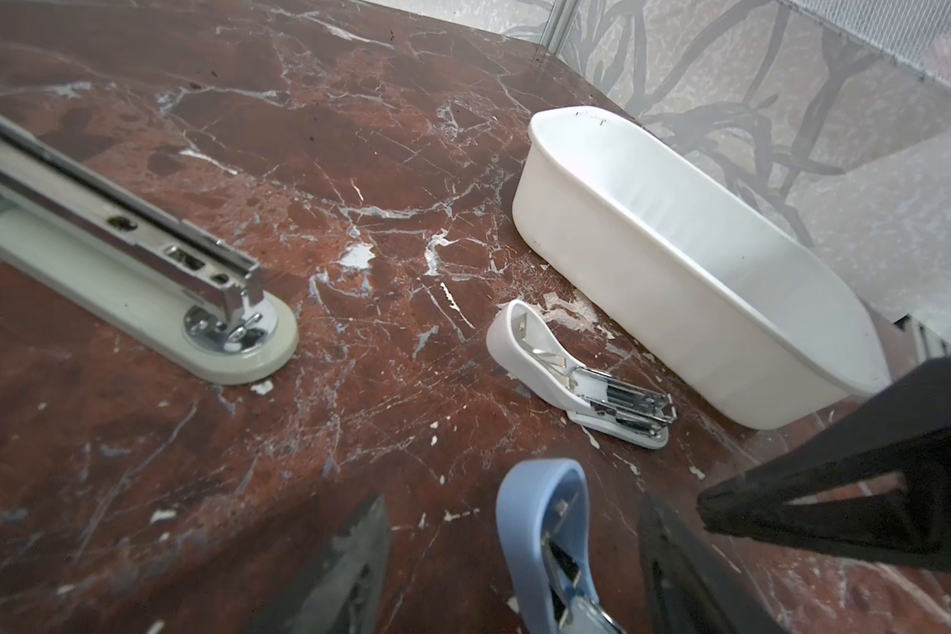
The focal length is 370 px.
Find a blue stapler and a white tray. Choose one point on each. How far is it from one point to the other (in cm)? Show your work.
Blue stapler: pixel (534, 504), depth ≈ 9.0 cm
White tray: pixel (644, 281), depth ≈ 21.5 cm
Offset in the image plane ≈ 9.0 cm
Depth offset = 21.5 − 9.0 = 12.5 cm
Straight-line distance = √(offset in the image plane² + depth offset²) = √(9.0² + 12.5²) = 15.4 cm
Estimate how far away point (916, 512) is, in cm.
11.3
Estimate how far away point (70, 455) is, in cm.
10.6
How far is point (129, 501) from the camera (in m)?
0.105
